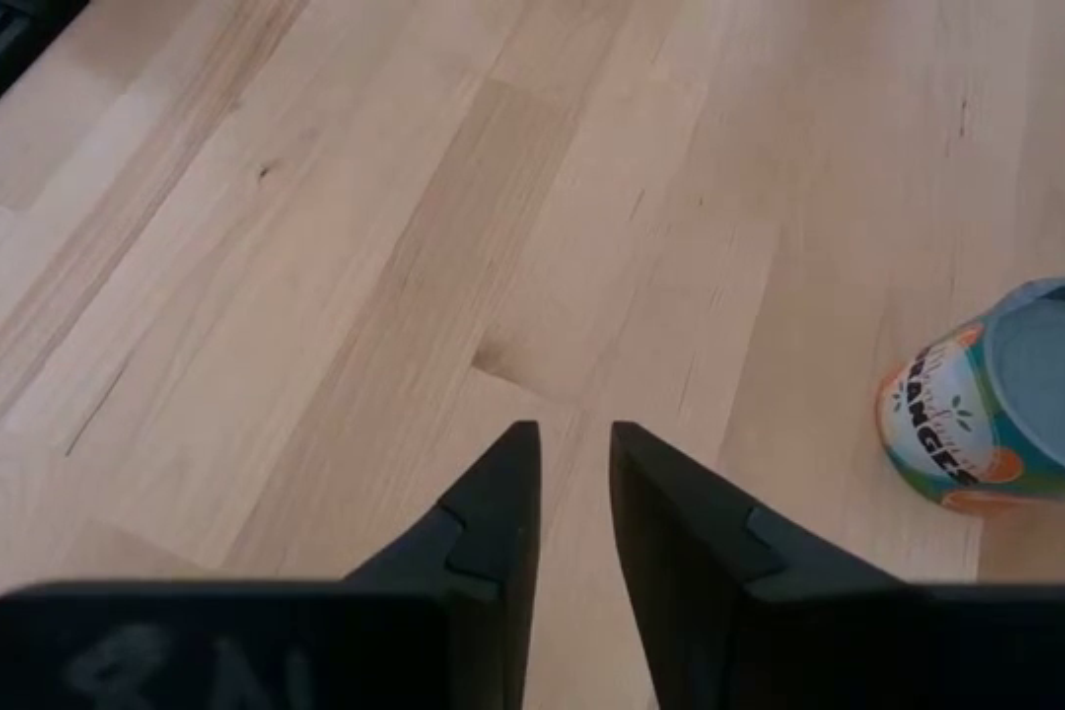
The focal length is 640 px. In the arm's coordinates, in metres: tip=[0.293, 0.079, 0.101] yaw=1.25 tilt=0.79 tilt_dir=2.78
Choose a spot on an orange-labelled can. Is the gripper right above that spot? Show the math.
Orange-labelled can: at (1016, 397)
Where the gripper would land: (537, 556)
Error right in the picture ≈ 0.139 m
Error up in the picture ≈ 0.039 m
Picture right, in the arm's axes = (cos(yaw), sin(yaw)) = (cos(1.25), sin(1.25)) = (0.315, 0.949)
Picture up, in the arm's axes = (-sin(yaw), cos(yaw)) = (-0.949, 0.315)
Move = error right × picture right + error up × picture up = 0.139 × (0.315, 0.949) + 0.039 × (-0.949, 0.315) = (0.007, 0.144) m
Target = tip + move = (0.293, 0.079) + (0.007, 0.144) = (0.300, 0.223) m
Length of the move = √(0.007² + 0.144²) = 0.144 m
Lined up (within 0.02 m)? 0.144 ≥ 0.02, so no
